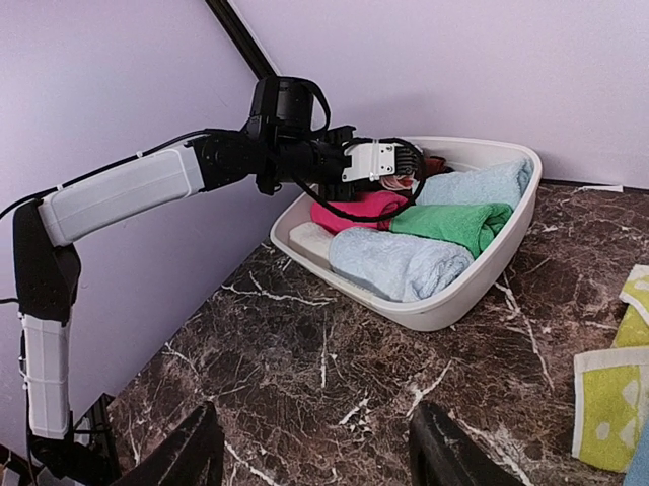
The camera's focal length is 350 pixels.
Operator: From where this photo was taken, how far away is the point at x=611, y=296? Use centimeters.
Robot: 25.0 cm.
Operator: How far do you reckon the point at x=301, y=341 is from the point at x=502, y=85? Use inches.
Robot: 17.1 in.
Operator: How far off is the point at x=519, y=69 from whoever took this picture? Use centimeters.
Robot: 34.7 cm.
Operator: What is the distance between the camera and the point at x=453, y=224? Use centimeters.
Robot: 32.8 cm.
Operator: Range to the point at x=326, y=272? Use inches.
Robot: 15.2 in.
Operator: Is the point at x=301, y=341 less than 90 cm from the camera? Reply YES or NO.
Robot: YES.
